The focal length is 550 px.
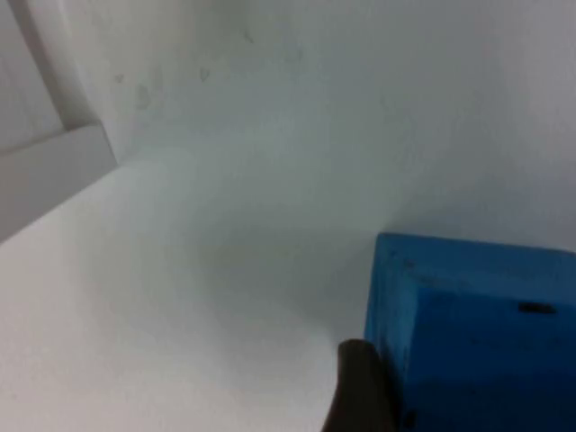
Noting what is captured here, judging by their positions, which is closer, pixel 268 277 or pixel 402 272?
pixel 402 272

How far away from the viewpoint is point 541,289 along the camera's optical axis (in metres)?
0.099

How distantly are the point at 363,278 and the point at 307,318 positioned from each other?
0.019m

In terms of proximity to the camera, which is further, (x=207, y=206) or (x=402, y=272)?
(x=207, y=206)

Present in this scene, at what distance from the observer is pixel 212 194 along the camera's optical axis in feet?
0.475

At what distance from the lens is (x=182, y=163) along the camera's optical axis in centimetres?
14.3

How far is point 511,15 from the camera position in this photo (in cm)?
13.3

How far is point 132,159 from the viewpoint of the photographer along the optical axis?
0.473ft

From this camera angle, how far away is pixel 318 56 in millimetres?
137

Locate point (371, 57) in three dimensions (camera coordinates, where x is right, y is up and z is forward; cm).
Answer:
(2.1, 4.3, 13.6)

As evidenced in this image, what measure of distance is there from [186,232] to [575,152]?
0.101 metres

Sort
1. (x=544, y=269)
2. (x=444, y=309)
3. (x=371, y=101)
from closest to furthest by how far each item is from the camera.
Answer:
(x=444, y=309) < (x=544, y=269) < (x=371, y=101)

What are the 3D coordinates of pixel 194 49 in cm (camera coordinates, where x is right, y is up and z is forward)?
(-2.3, 4.6, 13.8)

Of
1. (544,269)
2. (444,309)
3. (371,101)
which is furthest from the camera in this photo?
(371,101)

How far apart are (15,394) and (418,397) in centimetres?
12.1

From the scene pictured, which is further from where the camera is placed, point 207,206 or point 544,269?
point 207,206

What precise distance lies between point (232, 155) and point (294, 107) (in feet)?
0.066

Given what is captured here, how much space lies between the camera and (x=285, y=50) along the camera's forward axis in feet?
0.449

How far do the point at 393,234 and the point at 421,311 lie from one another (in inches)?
2.09

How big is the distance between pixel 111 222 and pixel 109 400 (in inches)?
2.04

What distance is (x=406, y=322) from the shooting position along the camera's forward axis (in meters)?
0.097

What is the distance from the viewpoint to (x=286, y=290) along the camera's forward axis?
5.85 inches

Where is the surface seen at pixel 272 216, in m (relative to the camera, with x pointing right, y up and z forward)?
(-0.004, 0.004, 0.145)
